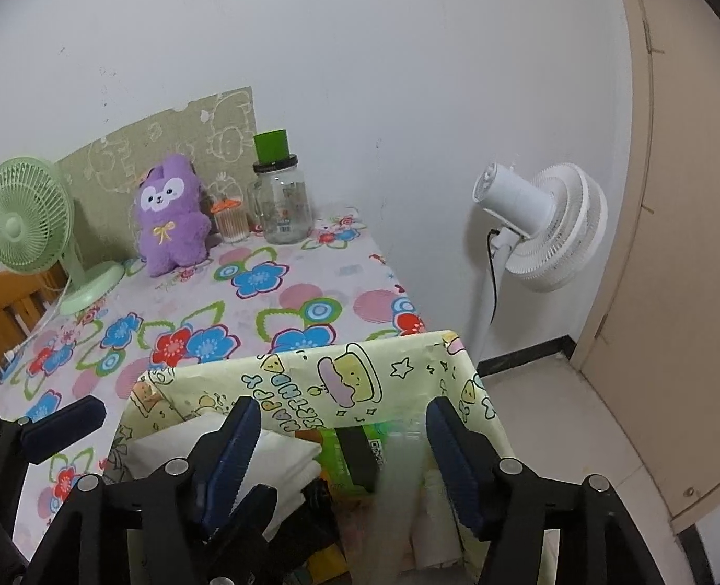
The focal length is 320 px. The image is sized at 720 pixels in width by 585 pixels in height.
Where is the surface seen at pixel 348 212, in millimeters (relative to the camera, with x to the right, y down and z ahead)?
(-22, -158, 626)

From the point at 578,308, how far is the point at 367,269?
1032 mm

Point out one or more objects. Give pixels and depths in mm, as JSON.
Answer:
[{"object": "bin", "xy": [397, 376], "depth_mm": 182}]

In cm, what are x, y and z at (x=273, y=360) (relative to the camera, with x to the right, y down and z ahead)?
(-4.7, 3.7, 16.9)

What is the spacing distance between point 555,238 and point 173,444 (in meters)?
0.622

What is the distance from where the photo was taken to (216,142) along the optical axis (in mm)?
531

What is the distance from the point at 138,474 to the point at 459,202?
29.81 inches

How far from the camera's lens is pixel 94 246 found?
1.803 ft

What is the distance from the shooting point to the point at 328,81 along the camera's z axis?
51.8cm

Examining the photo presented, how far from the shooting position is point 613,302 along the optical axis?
0.882m

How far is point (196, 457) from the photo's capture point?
0.070m

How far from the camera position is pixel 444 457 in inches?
3.42

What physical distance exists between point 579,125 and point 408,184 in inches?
21.42

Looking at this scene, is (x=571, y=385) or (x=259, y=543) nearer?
(x=259, y=543)

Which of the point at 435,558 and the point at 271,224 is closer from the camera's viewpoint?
the point at 435,558

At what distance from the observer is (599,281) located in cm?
95.8

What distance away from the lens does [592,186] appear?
47.1 cm

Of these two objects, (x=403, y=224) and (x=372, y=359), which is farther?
(x=403, y=224)
